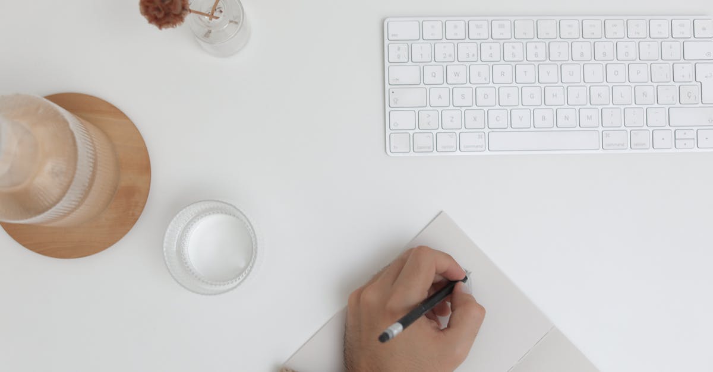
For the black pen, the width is 9 mm.
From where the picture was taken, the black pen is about 455 mm away.
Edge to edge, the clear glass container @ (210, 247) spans 78 mm.
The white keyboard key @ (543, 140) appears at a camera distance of 506 mm.
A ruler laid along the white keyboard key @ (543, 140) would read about 93 mm.
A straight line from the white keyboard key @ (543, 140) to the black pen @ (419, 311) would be 181 mm long.
